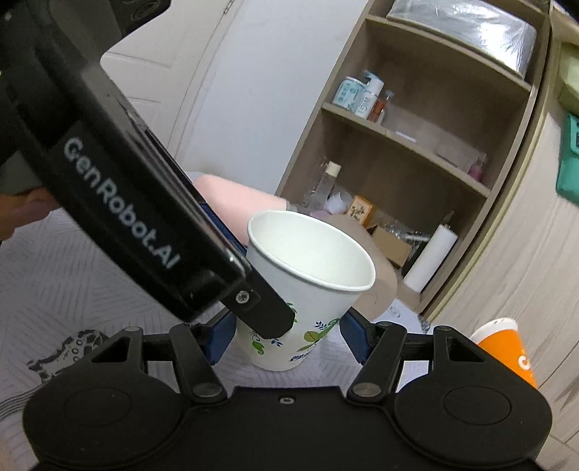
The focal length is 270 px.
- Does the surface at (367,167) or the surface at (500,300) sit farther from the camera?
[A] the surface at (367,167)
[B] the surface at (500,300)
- A
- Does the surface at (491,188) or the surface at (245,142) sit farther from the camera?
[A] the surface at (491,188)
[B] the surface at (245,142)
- B
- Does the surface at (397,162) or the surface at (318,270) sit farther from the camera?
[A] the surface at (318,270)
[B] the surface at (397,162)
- B
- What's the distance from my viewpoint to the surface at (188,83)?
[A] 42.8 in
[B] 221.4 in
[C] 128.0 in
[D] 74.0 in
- A
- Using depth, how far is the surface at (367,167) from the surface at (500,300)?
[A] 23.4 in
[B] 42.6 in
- A
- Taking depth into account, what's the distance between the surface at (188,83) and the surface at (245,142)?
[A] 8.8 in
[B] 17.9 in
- B
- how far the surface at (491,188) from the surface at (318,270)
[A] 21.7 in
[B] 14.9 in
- A
